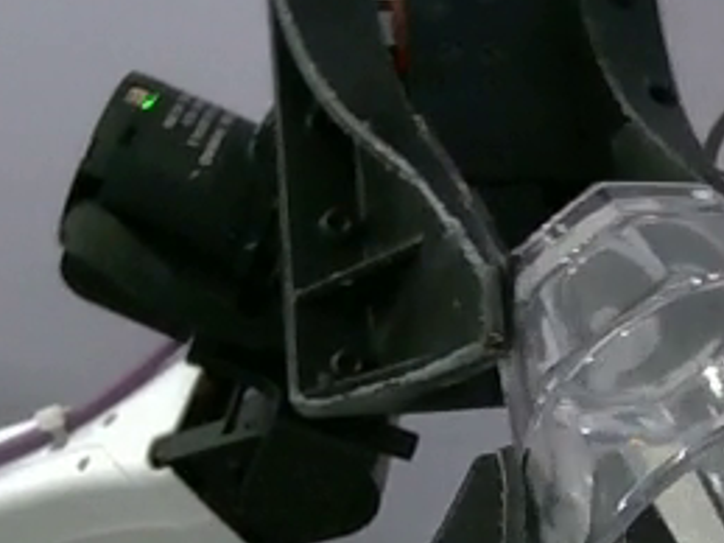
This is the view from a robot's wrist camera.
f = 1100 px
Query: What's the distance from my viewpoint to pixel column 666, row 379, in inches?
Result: 5.0 inches from the camera.
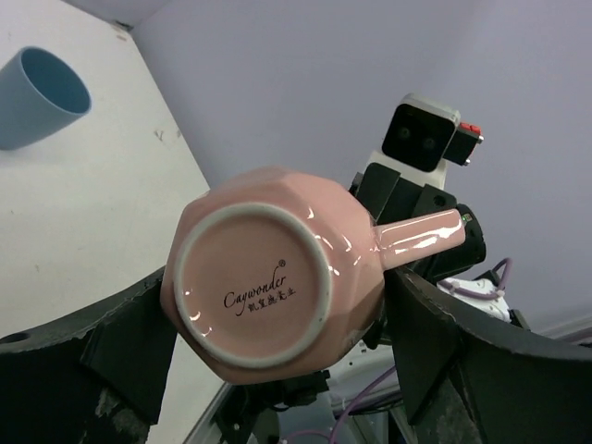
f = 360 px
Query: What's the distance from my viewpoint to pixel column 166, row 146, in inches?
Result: 28.5 inches from the camera.
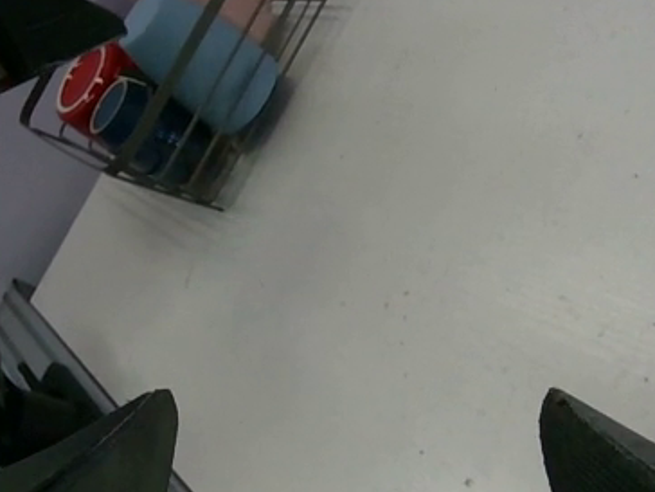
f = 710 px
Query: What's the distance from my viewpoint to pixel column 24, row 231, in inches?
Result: 31.8 inches from the camera.
